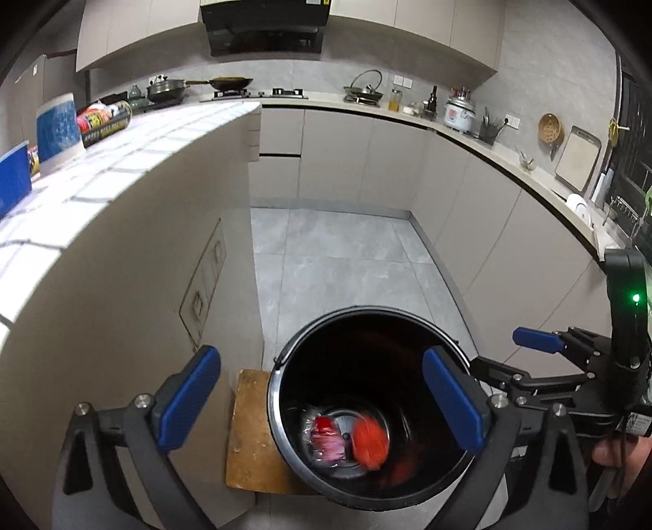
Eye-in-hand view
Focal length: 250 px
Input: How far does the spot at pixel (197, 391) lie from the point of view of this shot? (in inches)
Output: 3.3 inches
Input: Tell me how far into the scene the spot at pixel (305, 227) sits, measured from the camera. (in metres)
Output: 1.652 metres
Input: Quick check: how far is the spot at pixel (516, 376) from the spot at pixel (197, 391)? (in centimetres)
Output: 20.2 centimetres
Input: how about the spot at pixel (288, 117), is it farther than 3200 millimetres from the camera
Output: No
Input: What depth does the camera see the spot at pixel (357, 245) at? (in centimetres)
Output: 157.2 centimetres
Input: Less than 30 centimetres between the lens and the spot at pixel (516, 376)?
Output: Yes
